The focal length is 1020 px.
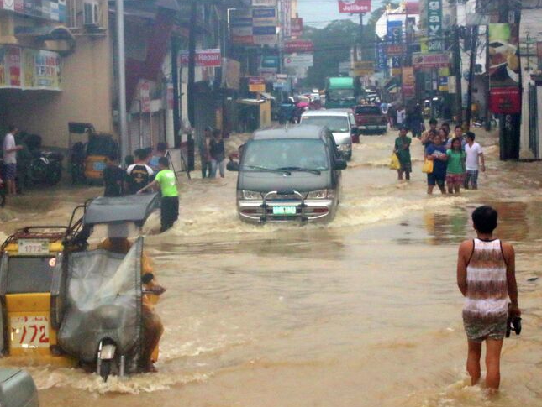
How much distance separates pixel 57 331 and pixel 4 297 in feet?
1.59

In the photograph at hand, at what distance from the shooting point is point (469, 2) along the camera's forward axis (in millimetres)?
63851

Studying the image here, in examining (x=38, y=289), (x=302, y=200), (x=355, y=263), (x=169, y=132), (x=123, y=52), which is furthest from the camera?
(x=169, y=132)

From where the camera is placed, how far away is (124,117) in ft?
83.3

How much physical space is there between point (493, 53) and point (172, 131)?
1302cm

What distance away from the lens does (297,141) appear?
18.5m

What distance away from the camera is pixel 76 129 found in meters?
27.1

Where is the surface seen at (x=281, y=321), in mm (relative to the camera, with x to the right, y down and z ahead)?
(116, 1254, 10774)

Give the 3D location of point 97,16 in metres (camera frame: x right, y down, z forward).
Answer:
(-4.60, -4.98, 27.05)

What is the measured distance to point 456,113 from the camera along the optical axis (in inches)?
2003

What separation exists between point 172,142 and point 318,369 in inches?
1179

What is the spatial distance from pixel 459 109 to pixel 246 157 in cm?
3133

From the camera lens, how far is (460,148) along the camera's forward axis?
2212cm

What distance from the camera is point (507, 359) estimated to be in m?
8.97

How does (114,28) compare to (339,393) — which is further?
(114,28)

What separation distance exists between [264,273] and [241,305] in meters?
2.08

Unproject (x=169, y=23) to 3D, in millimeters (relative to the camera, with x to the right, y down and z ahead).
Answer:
(-3005, -5340, 30120)

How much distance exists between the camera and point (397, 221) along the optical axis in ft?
63.0

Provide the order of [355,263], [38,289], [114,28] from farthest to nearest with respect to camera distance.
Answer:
[114,28] > [355,263] > [38,289]

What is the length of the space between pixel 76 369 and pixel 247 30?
49.7 meters

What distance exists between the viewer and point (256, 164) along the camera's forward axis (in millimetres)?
18145

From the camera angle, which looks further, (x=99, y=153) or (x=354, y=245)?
(x=99, y=153)
